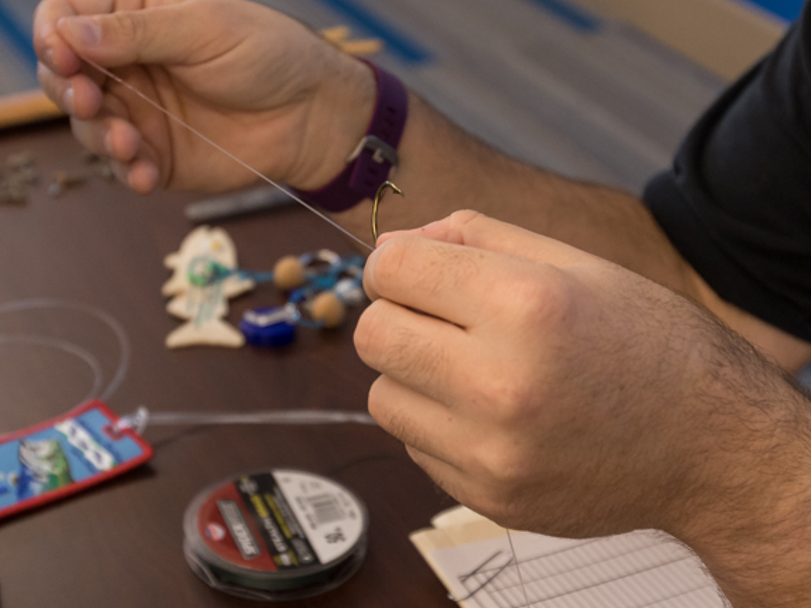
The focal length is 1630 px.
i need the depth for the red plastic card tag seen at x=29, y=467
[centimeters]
~62.1 centimeters
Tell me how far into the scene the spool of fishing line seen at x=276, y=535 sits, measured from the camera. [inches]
~23.4 inches
